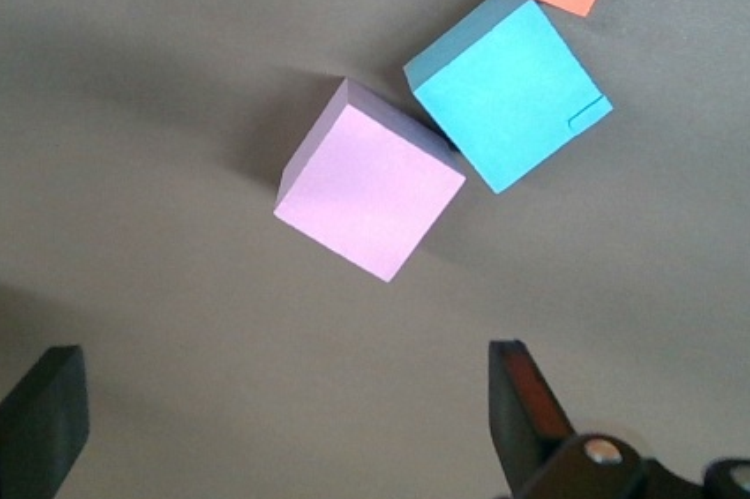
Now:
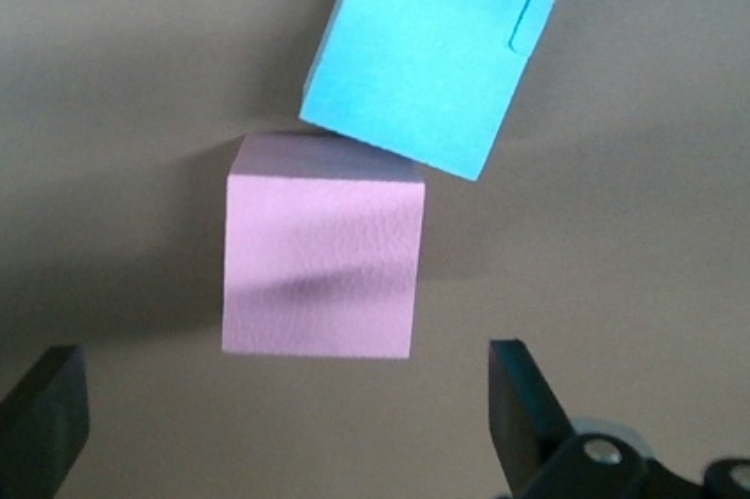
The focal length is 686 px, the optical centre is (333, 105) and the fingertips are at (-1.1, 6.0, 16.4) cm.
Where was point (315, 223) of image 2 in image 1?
[383, 165]
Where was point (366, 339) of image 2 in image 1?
[369, 256]
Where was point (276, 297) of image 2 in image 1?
[327, 198]
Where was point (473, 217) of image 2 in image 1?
[477, 217]
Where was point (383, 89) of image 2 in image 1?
[475, 104]
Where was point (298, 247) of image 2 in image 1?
[362, 174]
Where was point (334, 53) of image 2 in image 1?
[459, 64]
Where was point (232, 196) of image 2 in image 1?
[341, 118]
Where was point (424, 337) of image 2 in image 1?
[401, 277]
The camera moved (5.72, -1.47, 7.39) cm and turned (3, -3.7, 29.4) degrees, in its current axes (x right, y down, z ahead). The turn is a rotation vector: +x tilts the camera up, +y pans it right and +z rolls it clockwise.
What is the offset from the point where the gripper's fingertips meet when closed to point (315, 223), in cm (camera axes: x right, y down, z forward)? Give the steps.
Same point in image 1: (383, 165)
Lens distortion: small
Without the rotation = (383, 165) rotated by (-3, 3.7, -29.4) degrees = (459, 156)
Parallax in x = 459 - 315 = 144 px
Pixels from centre = 459 - 333 = 126 px
Depth = (focal length * move right - pixels from centre * move ahead) / parallax = (686 * 5.72 - 126 * 7.39) / 144 = (3923.92 - 931.14) / 144 = 2992.78 / 144 = 20.8 cm
Right of the camera = (x - centre x) * depth / focal length = (315 - 333) * 20.8 / 686 = -0.5 cm
Down from the camera = (y - centre y) * depth / focal length = (223 - 105) * 20.8 / 686 = 3.6 cm
From the fingertips = (right, down, depth) - fingertips = (-0.5, 3.6, 20.8) - (-1.1, 6.0, 16.4) = (0.6, -2.4, 4.4) cm
Would the fingertips close on that exact spot? no
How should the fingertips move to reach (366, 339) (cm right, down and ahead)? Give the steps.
Same point in image 1: (369, 256)
Lens distortion: small
Without the rotation = (369, 256) rotated by (-3, 3.7, -29.4) degrees = (493, 245)
Parallax in x = 493 - 366 = 127 px
Pixels from centre = 493 - 333 = 160 px
Depth = (focal length * move right - pixels from centre * move ahead) / parallax = (686 * 5.72 - 160 * 7.39) / 127 = (3923.92 - 1182.4) / 127 = 2741.52 / 127 = 21.6 cm
Right of the camera = (x - centre x) * depth / focal length = (366 - 333) * 21.6 / 686 = 1.0 cm
Down from the camera = (y - centre y) * depth / focal length = (339 - 105) * 21.6 / 686 = 7.4 cm
From the fingertips = (right, down, depth) - fingertips = (1.0, 7.4, 21.6) - (-1.1, 6.0, 16.4) = (2.1, 1.4, 5.2) cm
Would the fingertips close on that exact spot? no
